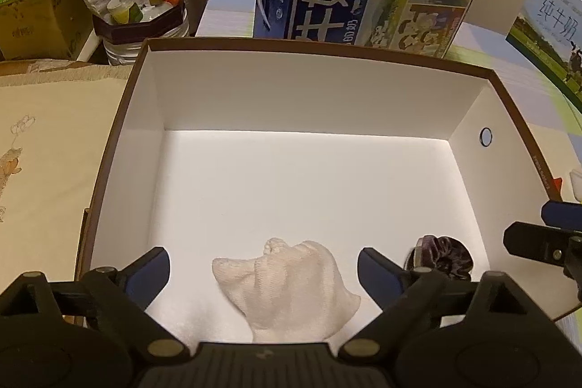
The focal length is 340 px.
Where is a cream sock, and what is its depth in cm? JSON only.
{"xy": [289, 296], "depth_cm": 21.3}
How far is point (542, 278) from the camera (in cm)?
20.1
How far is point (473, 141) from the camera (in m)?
0.318
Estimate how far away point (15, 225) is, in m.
0.539
